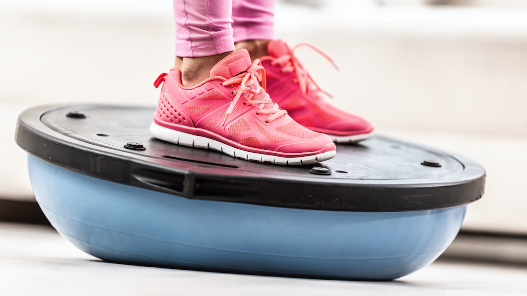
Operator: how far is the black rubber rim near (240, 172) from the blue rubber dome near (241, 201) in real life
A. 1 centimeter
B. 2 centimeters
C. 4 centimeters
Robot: C
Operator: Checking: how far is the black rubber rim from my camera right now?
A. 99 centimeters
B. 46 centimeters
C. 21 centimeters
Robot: A
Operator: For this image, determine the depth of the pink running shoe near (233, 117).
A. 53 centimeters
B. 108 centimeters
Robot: B
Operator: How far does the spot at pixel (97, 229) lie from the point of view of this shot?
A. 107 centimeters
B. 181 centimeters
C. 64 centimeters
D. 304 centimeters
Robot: A
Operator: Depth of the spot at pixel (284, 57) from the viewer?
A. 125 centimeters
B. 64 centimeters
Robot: A
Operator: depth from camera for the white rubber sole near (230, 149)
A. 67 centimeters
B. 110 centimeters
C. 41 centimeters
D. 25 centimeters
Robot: B
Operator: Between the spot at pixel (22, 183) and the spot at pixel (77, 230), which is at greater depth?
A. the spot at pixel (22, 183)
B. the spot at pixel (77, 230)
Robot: A
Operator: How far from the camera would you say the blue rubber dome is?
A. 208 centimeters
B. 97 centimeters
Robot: B
